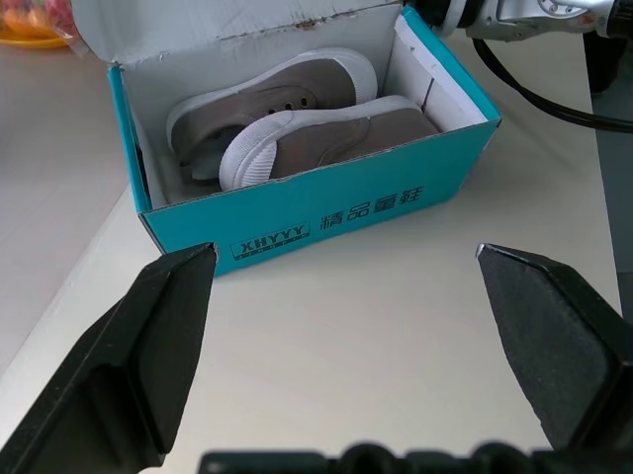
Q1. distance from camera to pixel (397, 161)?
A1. About 225 mm

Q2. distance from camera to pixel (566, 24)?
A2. About 245 mm

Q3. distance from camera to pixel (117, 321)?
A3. About 65 mm

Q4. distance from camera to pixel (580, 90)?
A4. About 324 mm

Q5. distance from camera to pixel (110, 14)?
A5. About 234 mm

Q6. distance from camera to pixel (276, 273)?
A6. About 264 mm

